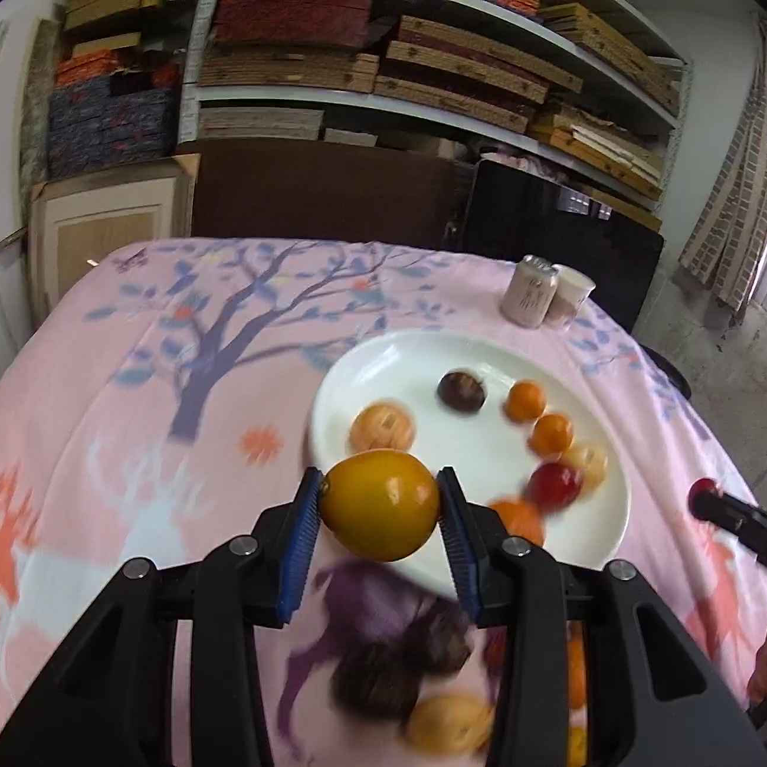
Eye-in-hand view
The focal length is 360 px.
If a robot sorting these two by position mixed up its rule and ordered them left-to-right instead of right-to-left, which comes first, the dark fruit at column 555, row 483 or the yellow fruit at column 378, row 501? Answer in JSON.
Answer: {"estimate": "the yellow fruit"}
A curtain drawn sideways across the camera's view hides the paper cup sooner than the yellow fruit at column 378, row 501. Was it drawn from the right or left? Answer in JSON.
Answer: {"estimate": "right"}
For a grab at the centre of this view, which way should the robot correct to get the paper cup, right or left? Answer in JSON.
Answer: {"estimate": "right"}
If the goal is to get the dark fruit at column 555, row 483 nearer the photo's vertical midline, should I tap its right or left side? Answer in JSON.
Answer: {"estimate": "right"}
